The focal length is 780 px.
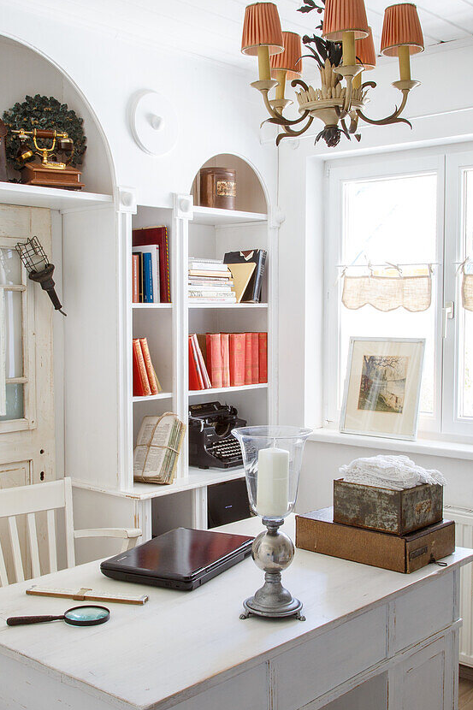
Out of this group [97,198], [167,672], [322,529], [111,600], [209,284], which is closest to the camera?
[167,672]

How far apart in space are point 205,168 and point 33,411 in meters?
1.53

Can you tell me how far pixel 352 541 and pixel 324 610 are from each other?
378 mm

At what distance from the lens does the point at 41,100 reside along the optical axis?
3.05m

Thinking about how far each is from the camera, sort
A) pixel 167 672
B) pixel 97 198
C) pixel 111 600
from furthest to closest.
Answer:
1. pixel 97 198
2. pixel 111 600
3. pixel 167 672

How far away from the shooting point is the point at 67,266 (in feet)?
11.1

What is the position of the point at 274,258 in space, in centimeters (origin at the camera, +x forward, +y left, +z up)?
(395, -19, 48)

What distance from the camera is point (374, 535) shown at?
215 centimetres

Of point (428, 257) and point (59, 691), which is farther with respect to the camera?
point (428, 257)

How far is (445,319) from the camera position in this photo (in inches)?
139

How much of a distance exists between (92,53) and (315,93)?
1.55 meters

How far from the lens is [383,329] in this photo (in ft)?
12.4

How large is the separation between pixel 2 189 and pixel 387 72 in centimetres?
180

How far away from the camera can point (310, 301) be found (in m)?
3.89

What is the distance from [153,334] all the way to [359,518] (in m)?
1.63

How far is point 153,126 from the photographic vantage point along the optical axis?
331 cm

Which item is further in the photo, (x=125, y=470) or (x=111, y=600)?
(x=125, y=470)

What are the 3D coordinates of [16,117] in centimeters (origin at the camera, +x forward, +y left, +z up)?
(301, 85, 91)

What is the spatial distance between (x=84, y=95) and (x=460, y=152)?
163 cm

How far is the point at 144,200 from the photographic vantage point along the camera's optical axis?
3292mm

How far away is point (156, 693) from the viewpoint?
1.43 meters

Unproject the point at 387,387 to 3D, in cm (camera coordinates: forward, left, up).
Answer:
(367, -71, -15)

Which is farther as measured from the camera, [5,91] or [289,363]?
[289,363]
